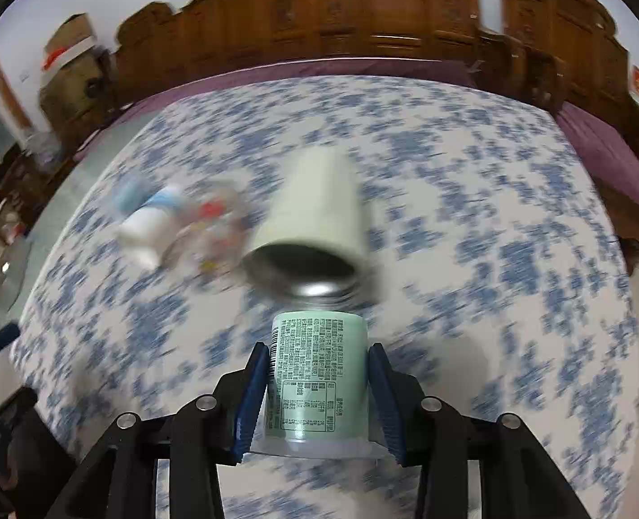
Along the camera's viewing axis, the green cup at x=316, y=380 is 10 centimetres out.
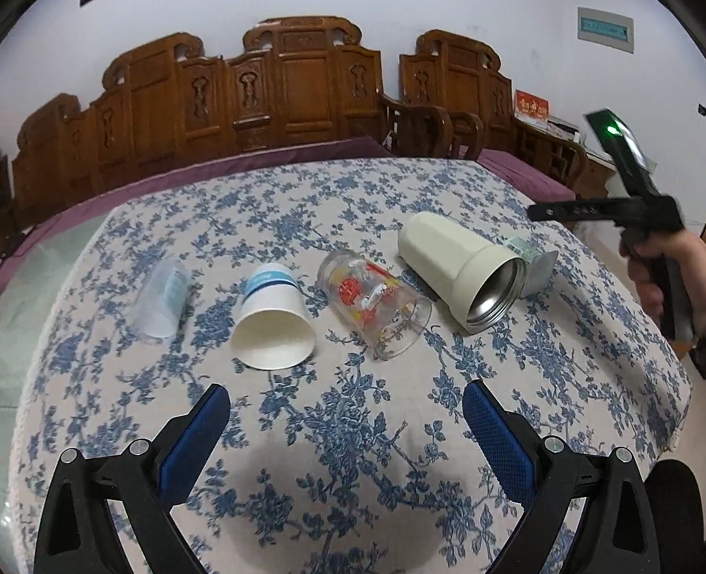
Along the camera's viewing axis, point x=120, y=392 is 21 centimetres out.
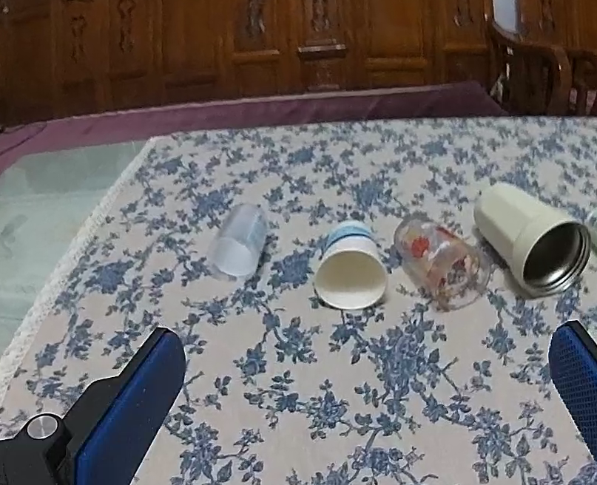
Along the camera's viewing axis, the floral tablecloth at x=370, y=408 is 36 centimetres out.
